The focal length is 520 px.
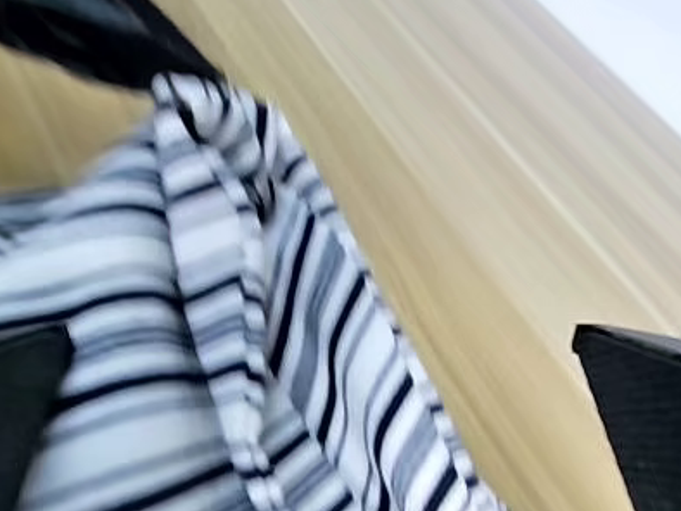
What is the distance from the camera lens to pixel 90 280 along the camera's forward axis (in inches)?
4.09

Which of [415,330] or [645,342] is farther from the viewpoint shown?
[415,330]

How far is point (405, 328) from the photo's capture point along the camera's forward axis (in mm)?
221

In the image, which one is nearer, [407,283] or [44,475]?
[44,475]

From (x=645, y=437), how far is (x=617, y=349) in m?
0.01

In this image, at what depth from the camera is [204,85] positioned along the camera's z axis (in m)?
0.12

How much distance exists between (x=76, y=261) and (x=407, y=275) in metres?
0.17

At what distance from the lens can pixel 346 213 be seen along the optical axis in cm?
25.1

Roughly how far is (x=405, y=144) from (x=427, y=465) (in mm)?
210

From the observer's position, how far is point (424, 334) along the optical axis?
22.7cm

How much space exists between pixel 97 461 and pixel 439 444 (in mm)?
100

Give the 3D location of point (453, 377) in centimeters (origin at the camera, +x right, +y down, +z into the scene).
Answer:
(4.6, 5.0, 22.0)

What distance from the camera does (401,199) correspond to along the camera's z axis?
28.3cm

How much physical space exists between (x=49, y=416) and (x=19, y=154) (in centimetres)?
12.0

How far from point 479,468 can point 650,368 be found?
12.8 cm

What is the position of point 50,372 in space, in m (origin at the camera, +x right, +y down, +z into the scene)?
(-0.048, 0.019, 0.082)

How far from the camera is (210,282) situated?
0.371 ft

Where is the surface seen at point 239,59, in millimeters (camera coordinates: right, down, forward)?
(-55, -105, 286)

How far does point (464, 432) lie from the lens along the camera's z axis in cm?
20.1

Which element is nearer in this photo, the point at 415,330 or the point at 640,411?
the point at 640,411

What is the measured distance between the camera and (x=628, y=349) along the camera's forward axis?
0.286 feet
